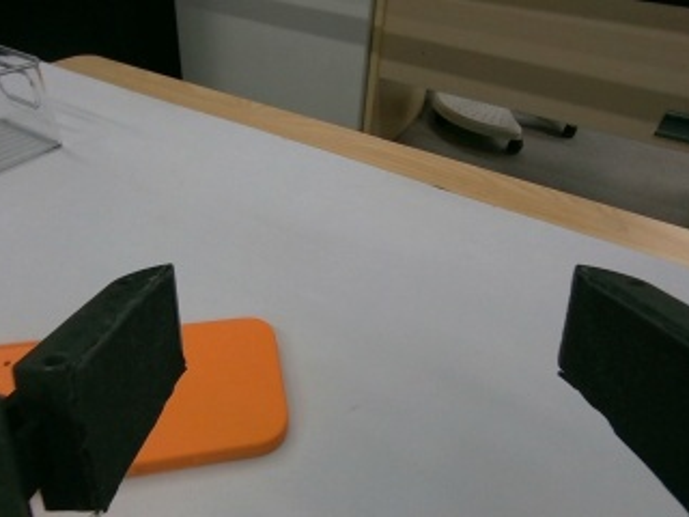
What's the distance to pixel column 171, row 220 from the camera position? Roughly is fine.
Estimated at 0.33 m.
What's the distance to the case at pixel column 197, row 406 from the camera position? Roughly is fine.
Estimated at 0.21 m.
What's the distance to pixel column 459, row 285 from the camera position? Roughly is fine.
Estimated at 0.31 m.
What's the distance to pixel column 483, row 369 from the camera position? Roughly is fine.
Estimated at 0.26 m.
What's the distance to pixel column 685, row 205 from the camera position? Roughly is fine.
Estimated at 1.68 m.
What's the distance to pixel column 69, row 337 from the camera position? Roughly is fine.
Estimated at 0.07 m.
